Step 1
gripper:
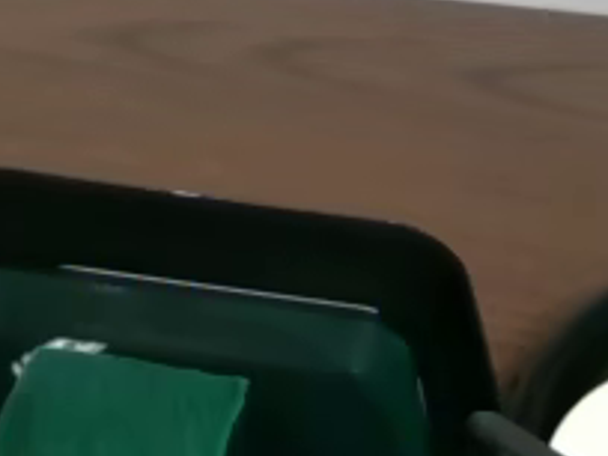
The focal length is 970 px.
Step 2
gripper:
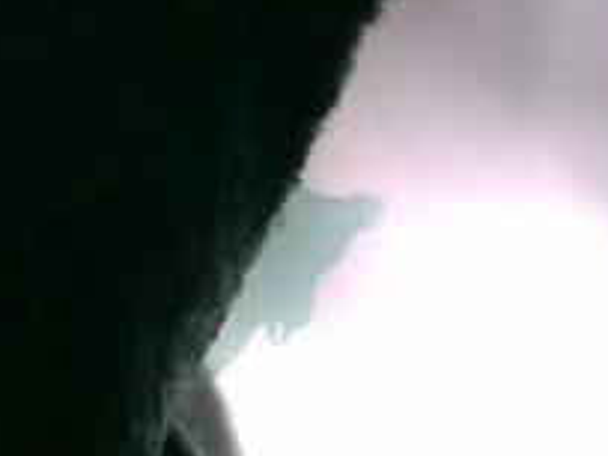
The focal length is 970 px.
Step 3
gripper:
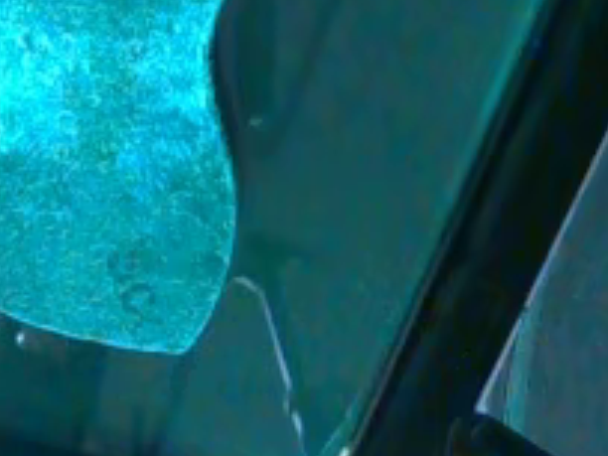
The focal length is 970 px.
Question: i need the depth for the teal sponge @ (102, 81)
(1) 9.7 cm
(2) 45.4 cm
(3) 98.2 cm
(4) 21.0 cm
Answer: 4

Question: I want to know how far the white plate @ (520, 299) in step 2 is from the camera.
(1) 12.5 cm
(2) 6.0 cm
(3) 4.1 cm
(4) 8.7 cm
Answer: 1

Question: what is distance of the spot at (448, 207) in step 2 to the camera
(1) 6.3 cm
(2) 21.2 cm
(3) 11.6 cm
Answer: 3

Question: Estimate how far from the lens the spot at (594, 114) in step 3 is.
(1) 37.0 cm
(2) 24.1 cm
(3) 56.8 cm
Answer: 2

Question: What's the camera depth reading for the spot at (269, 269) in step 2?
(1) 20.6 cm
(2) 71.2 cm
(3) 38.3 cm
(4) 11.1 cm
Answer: 4

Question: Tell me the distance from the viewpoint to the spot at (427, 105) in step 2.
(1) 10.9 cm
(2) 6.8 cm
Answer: 1

